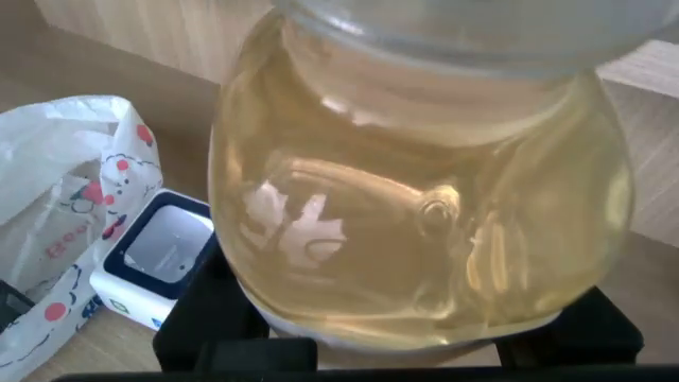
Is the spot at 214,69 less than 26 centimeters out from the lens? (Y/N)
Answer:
N
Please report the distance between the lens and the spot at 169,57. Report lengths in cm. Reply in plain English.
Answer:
The distance from the camera to the spot at 169,57 is 61.0 centimeters.
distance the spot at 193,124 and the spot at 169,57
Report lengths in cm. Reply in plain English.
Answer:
In the real scene, the spot at 193,124 and the spot at 169,57 are separated by 15.7 centimeters, point to point.
